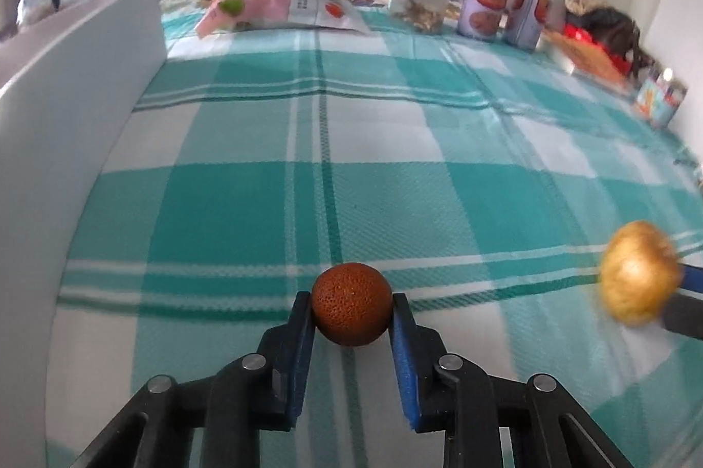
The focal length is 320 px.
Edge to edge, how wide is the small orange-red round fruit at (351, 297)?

around 0.029 metres

